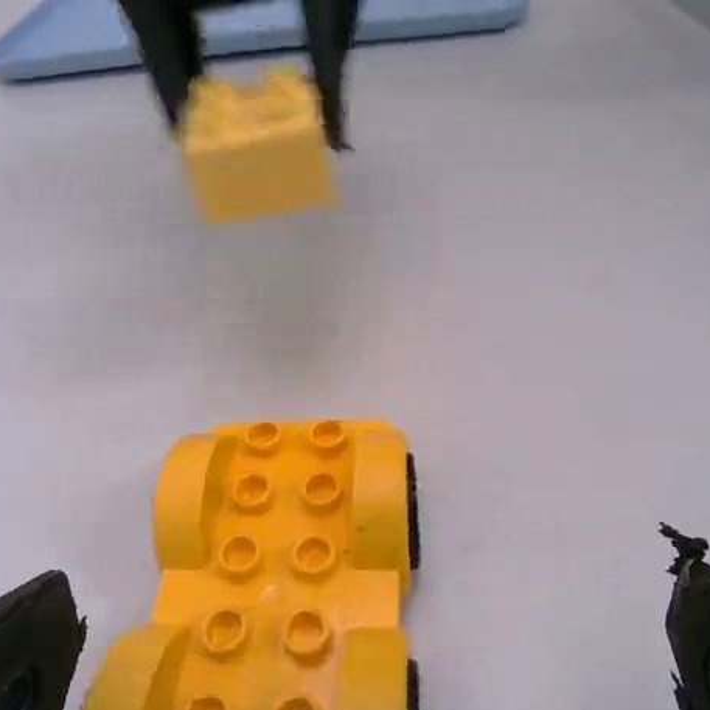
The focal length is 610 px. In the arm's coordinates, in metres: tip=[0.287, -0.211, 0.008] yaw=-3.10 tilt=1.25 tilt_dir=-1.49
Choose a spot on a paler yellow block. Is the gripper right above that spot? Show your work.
Paler yellow block: pixel (257, 159)
Where the gripper would land: (387, 649)
Gap right in the image ≈ -0.019 m
Gap up in the image ≈ 0.081 m
Image right, in the arm's axes = (cos(yaw), sin(yaw)) = (cos(-3.10), sin(-3.10)) = (-0.999, -0.042)
Image up, in the arm's axes = (-sin(yaw), cos(yaw)) = (0.042, -0.999)
Move = gap right × image right + gap up × image up = -0.019 × (-0.999, -0.042) + 0.081 × (0.042, -0.999) = (0.022, -0.080) m
Target = tip + move = (0.287, -0.211) + (0.022, -0.080) = (0.309, -0.291) m
Distance to move = √(0.022² + (-0.080)²) = 0.083 m
Lined up (within 0.02 m)? 0.083 ≥ 0.02, so no
